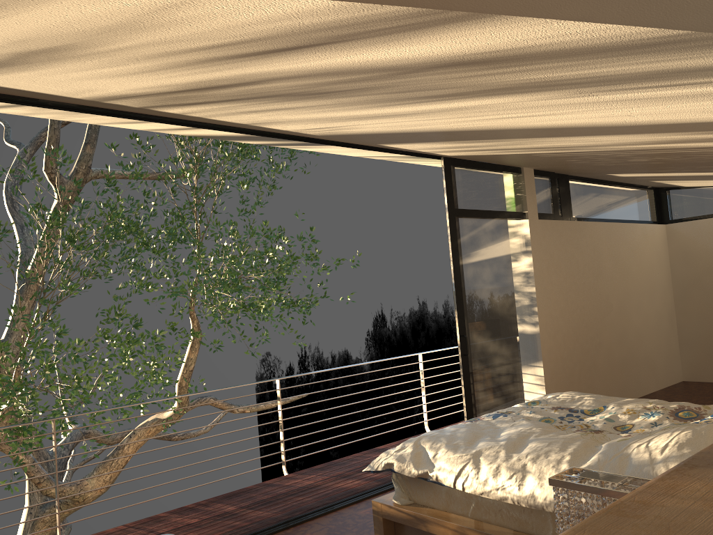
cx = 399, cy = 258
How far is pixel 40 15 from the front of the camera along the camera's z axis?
1.80m

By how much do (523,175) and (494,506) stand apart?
3.62 m

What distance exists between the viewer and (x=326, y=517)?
3.90m

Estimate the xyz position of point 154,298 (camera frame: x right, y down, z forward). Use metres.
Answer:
(-2.91, 0.48, 7.29)

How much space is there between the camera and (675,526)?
0.95 meters

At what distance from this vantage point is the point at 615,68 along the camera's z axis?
222 cm

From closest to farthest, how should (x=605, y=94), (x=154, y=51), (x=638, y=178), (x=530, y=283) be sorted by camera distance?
(x=154, y=51)
(x=605, y=94)
(x=530, y=283)
(x=638, y=178)

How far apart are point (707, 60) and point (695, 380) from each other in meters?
6.46

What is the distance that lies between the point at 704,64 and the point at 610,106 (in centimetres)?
76

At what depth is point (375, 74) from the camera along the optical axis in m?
2.41

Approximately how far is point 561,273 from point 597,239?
84cm

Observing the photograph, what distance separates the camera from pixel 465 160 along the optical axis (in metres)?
5.29

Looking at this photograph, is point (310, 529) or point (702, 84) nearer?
point (702, 84)

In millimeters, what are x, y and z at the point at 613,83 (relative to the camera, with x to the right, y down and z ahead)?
(848, -695, 2443)

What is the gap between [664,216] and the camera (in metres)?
7.91

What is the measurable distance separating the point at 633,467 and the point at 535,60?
1.61 meters

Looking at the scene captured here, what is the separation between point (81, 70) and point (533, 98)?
1.89 meters

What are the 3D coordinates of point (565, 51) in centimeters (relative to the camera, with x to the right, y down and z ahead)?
(55, -68, 203)

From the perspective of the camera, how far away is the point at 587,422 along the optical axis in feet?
11.1

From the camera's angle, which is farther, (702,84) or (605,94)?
(605,94)

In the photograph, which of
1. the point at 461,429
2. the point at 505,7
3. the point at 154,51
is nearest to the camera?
the point at 505,7

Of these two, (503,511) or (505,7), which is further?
(503,511)

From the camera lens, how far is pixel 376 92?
2.73 metres
